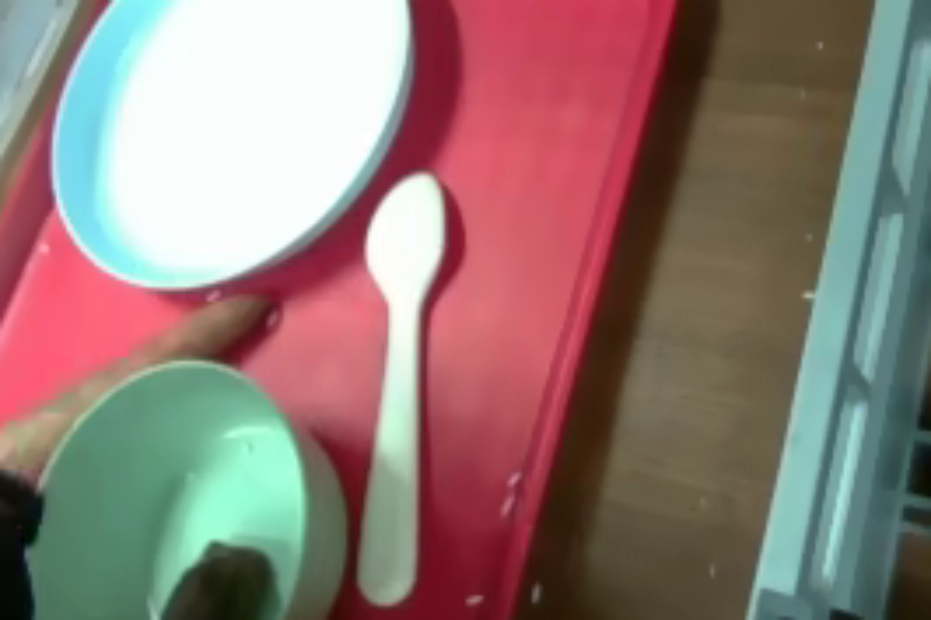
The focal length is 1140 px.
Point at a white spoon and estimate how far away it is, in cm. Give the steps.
Location: (411, 215)
Endpoints: (396, 604), (405, 180)
Size in the image = sqrt((405 - 396)**2 + (604 - 180)**2) = 424 px
Actual size ~ 15.5 cm
Distance = focal length * actual size / size in the image = 1140 * 15.5 / 424 = 41.7 cm
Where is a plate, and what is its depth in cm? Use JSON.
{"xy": [239, 82], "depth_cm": 51.1}
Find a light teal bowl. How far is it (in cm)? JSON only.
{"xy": [183, 467], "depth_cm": 42.9}
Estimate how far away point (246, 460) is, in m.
0.425
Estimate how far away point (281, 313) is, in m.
0.452
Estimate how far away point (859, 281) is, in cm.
27.3
